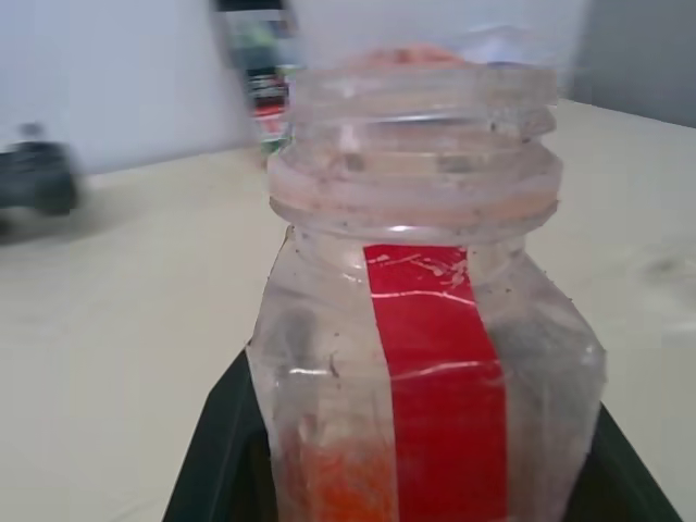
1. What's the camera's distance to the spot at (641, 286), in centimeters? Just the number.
27.4
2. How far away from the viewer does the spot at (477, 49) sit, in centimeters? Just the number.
63.3
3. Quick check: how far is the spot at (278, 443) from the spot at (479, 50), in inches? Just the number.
27.5
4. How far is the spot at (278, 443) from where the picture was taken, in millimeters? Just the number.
64
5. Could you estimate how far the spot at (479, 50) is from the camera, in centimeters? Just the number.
63.5
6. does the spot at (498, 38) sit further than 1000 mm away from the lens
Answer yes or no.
no
